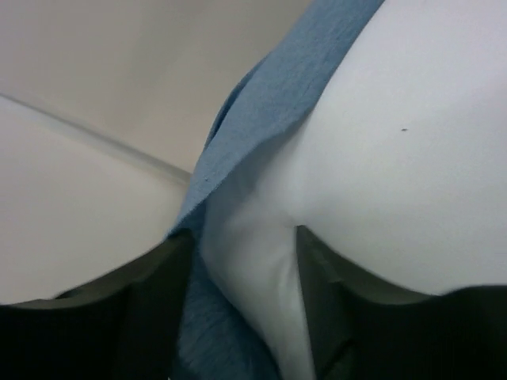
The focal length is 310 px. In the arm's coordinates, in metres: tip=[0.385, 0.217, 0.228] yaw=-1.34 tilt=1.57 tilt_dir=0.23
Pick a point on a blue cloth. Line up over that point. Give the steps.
Blue cloth: at (264, 119)
Going straight down, the gripper lands at: (246, 233)
Offset right in the picture ≈ 0.032 m
Offset up in the picture ≈ 0.044 m
Picture right, in the arm's axes = (cos(yaw), sin(yaw)) = (cos(-1.34), sin(-1.34)) = (0.229, -0.973)
Picture up, in the arm's axes = (-sin(yaw), cos(yaw)) = (0.973, 0.229)
Move = offset right × picture right + offset up × picture up = 0.032 × (0.229, -0.973) + 0.044 × (0.973, 0.229) = (0.050, -0.021) m
Goal = tip + move = (0.385, 0.217) + (0.050, -0.021) = (0.435, 0.196) m
Length of the move = √(0.050² + (-0.021)²) = 0.054 m
Lined up before the move (within 0.02 m)? 0.054 ≥ 0.02, so no
